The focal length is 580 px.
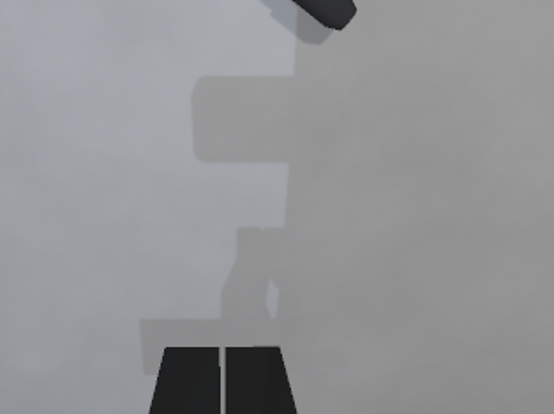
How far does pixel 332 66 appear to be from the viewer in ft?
0.863

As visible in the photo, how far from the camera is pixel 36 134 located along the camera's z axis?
26.6 centimetres

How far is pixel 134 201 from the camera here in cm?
28.5

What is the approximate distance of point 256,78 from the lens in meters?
0.263

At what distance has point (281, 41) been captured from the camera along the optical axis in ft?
0.841

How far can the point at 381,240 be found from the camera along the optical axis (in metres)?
0.305

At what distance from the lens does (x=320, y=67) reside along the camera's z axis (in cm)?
26.3
